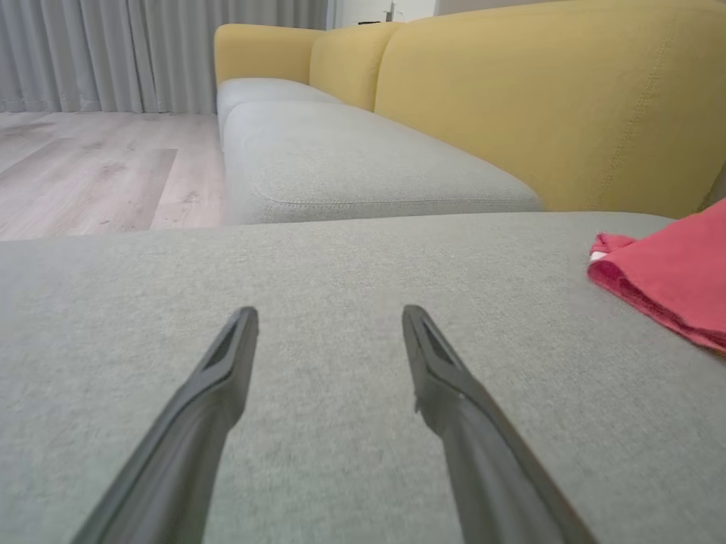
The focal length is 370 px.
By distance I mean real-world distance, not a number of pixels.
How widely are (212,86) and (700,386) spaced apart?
11.709 ft

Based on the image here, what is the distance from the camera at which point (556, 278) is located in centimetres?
30.4

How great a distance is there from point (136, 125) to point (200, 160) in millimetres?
1058

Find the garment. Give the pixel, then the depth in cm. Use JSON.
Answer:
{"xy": [721, 273], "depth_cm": 26.1}

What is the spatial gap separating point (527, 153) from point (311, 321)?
0.750 metres

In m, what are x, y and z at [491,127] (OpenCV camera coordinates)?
(0.298, -0.340, 0.907)

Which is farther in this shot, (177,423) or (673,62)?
(673,62)

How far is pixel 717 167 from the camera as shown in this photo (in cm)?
72.0

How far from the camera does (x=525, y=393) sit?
0.634ft

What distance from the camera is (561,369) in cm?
21.2

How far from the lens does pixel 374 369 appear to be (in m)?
0.193

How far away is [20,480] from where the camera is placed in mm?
119

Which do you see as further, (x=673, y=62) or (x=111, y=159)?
(x=111, y=159)

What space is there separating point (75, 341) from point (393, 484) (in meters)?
0.179

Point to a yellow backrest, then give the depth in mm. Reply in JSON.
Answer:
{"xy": [562, 99], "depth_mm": 733}

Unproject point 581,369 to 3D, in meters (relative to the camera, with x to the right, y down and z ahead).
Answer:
(0.122, 0.055, 0.214)

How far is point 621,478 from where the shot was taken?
16.0 centimetres

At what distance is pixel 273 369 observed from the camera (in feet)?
0.606
